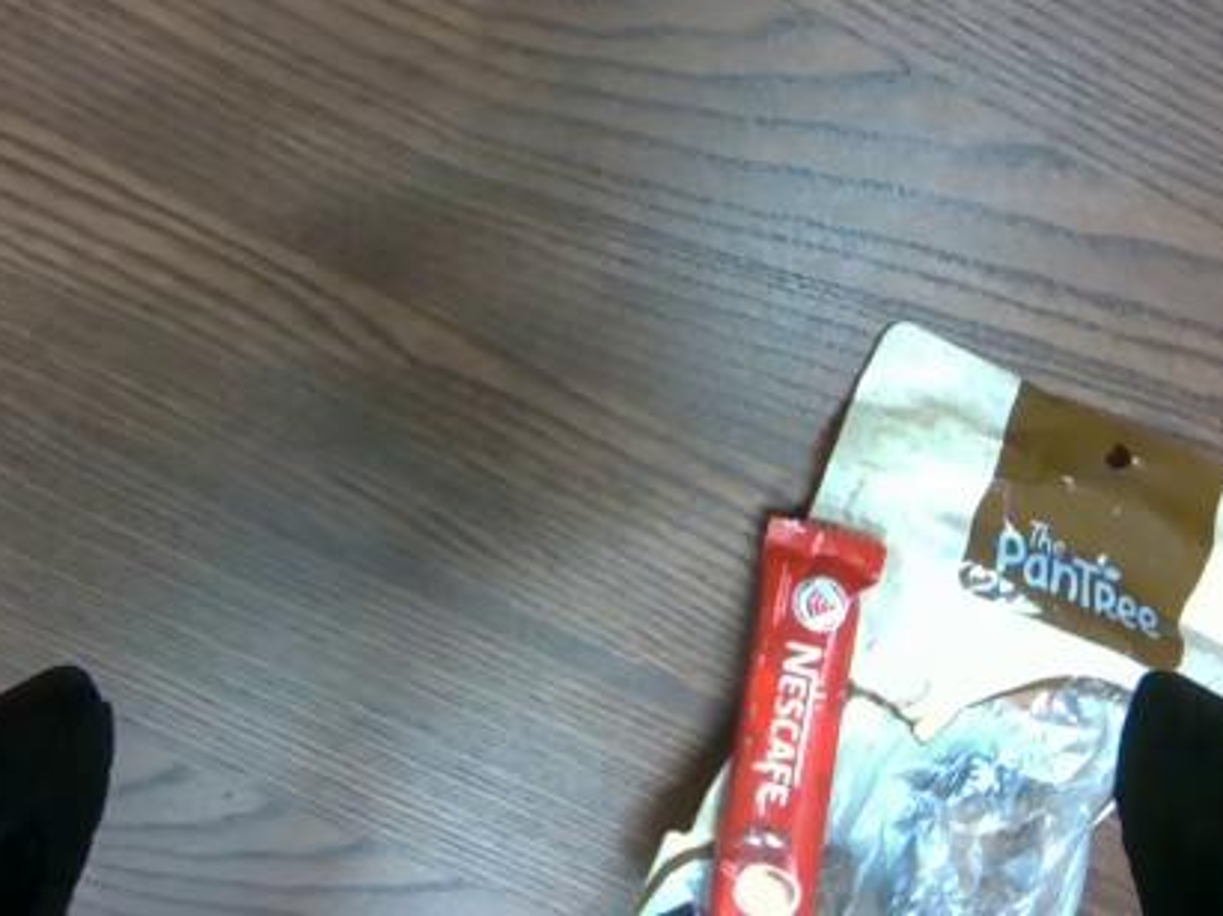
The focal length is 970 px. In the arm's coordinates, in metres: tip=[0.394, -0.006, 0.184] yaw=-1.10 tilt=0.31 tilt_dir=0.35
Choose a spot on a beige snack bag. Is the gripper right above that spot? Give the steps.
Beige snack bag: pixel (1099, 560)
Where the gripper would land: (577, 403)
Error right in the image ~ 0.150 m
Error up in the image ~ -0.043 m
Image right, in the arm's axes = (cos(yaw), sin(yaw)) = (cos(-1.10), sin(-1.10)) = (0.454, -0.891)
Image up, in the arm's axes = (-sin(yaw), cos(yaw)) = (0.891, 0.454)
Move = error right * image right + error up * image up = 0.150 * (0.454, -0.891) + (-0.043) * (0.891, 0.454) = (0.030, -0.153) m
New position = tip + move = (0.394, -0.006) + (0.030, -0.153) = (0.424, -0.159) m
Distance to move = sqrt(0.030**2 + (-0.153)**2) = 0.156 m
Lined up (within 0.02 m)? 0.156 >= 0.02, so no
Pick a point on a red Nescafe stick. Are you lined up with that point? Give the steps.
Red Nescafe stick: pixel (822, 563)
Where the gripper would land: (577, 403)
Error right in the image ~ 0.070 m
Error up in the image ~ -0.043 m
Image right, in the arm's axes = (cos(yaw), sin(yaw)) = (cos(-1.10), sin(-1.10)) = (0.454, -0.891)
Image up, in the arm's axes = (-sin(yaw), cos(yaw)) = (0.891, 0.454)
Move = error right * image right + error up * image up = 0.070 * (0.454, -0.891) + (-0.043) * (0.891, 0.454) = (-0.007, -0.082) m
New position = tip + move = (0.394, -0.006) + (-0.007, -0.082) = (0.387, -0.088) m
Distance to move = sqrt((-0.007)**2 + (-0.082)**2) = 0.082 m
Lined up (within 0.02 m)? 0.082 >= 0.02, so no
